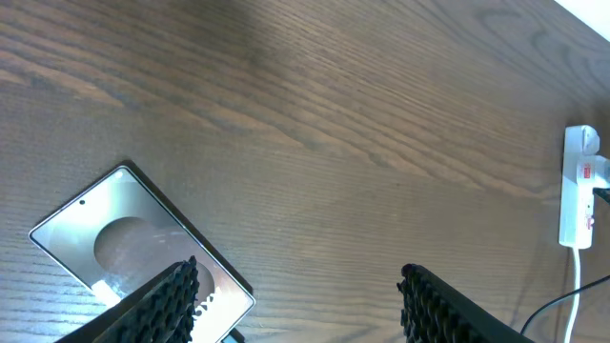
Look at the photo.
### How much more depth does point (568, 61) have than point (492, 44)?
3.8 inches

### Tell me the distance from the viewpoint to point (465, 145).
16.6 inches

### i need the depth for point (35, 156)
8.6 inches

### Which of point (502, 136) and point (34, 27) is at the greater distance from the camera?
Point (502, 136)

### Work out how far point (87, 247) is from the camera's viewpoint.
8.8 inches

